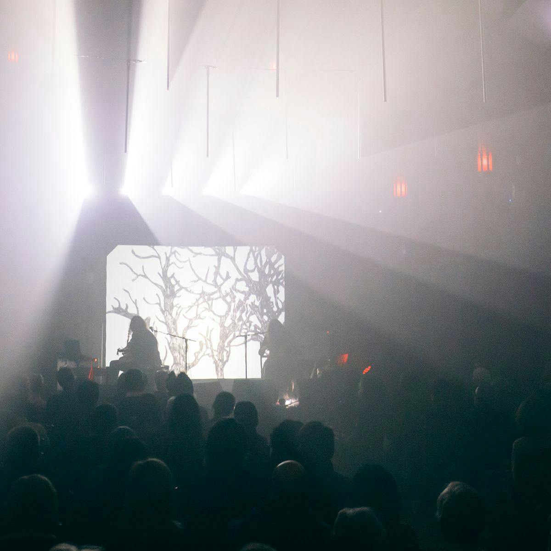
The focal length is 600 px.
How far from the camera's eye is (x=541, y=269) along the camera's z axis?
9266 mm

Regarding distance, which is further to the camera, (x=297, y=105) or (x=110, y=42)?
(x=297, y=105)

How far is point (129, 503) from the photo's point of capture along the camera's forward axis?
1.96m

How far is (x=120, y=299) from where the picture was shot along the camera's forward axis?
10.7 metres

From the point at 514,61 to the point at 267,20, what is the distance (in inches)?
133

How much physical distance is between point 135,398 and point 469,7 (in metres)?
5.38

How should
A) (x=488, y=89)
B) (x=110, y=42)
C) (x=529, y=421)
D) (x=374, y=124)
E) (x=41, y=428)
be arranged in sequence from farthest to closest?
(x=374, y=124) → (x=488, y=89) → (x=110, y=42) → (x=41, y=428) → (x=529, y=421)

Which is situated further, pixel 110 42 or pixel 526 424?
pixel 110 42

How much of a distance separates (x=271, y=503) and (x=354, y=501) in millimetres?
301

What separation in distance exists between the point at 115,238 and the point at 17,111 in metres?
3.88

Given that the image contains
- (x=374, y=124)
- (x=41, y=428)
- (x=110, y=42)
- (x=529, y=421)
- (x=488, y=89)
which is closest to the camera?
(x=529, y=421)

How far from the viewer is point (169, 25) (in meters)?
5.75

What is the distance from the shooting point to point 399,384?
14.3 feet

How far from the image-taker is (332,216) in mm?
10992

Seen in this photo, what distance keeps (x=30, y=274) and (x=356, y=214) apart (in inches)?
224

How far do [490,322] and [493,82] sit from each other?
369cm

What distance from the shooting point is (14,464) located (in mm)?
2637

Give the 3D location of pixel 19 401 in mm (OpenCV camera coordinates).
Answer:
(-1934, 951, 4578)

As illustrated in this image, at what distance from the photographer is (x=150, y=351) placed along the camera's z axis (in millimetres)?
8281

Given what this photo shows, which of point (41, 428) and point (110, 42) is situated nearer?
point (41, 428)

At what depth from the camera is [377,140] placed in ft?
33.8

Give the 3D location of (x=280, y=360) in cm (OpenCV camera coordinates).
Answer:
(7, 121, 862)

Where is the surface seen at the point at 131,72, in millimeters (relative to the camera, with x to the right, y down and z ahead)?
(-1792, -2521, 7504)
